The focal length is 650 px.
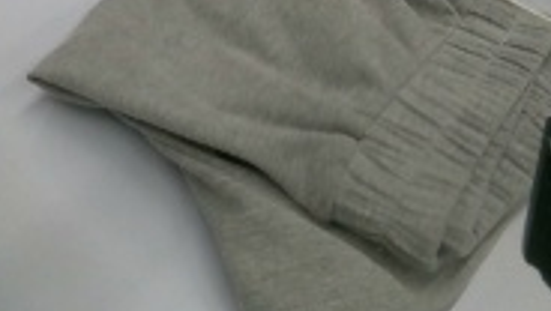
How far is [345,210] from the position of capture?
0.260 meters

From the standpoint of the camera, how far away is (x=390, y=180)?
0.851ft

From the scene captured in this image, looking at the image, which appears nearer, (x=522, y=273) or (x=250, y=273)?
(x=250, y=273)

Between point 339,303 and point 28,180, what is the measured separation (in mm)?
134

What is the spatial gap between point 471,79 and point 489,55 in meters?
0.022

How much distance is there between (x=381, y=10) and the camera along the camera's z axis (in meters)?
0.329

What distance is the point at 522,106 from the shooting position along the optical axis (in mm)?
307

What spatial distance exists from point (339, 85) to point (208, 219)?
0.284ft

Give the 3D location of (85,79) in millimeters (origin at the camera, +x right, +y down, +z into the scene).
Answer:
(-82, -33, 272)

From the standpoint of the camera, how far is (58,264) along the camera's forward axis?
0.246 m

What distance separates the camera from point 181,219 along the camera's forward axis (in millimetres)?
269

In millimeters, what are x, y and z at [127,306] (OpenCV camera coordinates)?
(-56, 57, 244)

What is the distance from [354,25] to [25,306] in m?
0.192

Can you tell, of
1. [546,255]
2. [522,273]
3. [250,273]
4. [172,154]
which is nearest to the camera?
[546,255]

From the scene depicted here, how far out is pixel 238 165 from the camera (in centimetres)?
26.1

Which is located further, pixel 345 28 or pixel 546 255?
pixel 345 28

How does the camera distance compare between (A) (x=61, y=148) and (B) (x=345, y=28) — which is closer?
(A) (x=61, y=148)

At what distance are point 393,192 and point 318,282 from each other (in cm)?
4.5

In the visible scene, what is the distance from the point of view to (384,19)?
1.069 feet

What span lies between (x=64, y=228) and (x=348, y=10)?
0.551 feet

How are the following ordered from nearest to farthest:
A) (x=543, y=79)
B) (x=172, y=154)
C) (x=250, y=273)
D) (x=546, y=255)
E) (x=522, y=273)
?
(x=546, y=255) < (x=250, y=273) < (x=172, y=154) < (x=522, y=273) < (x=543, y=79)

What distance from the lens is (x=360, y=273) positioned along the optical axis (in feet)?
0.807

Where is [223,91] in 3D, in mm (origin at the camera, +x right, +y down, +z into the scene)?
(-24, -29, 290)
